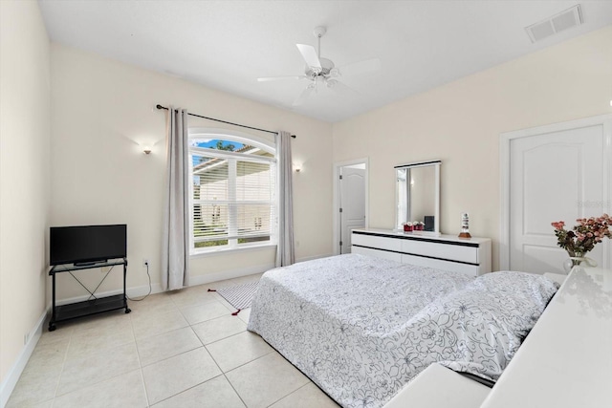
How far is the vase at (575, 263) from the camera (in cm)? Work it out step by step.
Endpoints: (564, 270), (584, 257)
Actual size: about 17.5 cm
Size in pixels = sqrt((584 - 564)^2 + (270 - 257)^2) = 24 px
Focal length: about 260 px
Distance = focal length * actual size / size in pixels = 260 * 17.5 / 24 = 189.6 cm
